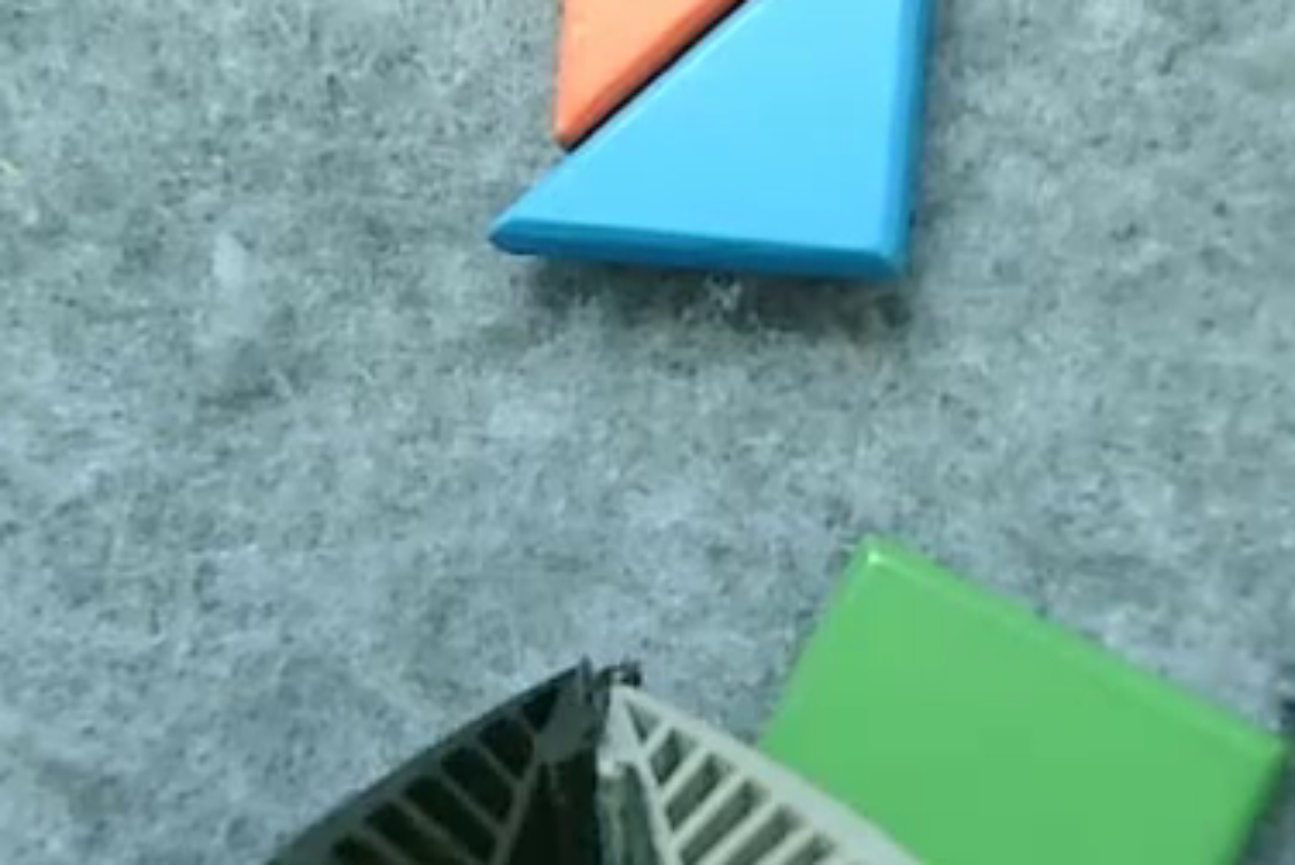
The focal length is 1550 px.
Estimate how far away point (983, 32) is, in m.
0.13
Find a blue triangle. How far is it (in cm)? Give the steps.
Location: (766, 156)
Endpoints: (707, 37), (903, 264)
Size in the image = √((903 − 707)² + (264 − 37)²) = 300 px
Physical size ≈ 2.5 cm
Distance from the camera = focal length × physical size ÷ size in the image = 1550 × 2.5 ÷ 300 = 12.9 cm
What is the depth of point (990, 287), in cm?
13.0
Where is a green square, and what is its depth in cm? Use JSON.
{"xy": [1086, 797], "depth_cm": 11.8}
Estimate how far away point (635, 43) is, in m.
0.13
